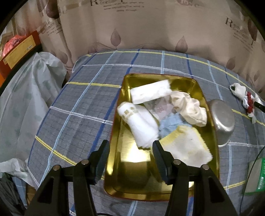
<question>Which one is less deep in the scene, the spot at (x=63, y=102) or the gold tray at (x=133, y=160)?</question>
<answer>gold tray at (x=133, y=160)</answer>
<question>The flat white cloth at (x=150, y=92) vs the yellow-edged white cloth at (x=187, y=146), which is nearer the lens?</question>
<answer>yellow-edged white cloth</answer>
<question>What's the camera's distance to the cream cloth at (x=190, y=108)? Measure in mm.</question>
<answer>147</answer>
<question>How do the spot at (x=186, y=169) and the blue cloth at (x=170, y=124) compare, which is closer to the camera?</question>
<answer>spot at (x=186, y=169)</answer>
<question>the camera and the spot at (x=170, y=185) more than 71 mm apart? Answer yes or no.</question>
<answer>yes</answer>
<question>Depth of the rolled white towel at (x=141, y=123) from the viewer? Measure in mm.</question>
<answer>153</answer>
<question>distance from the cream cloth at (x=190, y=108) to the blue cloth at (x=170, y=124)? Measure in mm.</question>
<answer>45</answer>
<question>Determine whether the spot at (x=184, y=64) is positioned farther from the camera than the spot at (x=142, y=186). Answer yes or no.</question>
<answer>yes</answer>
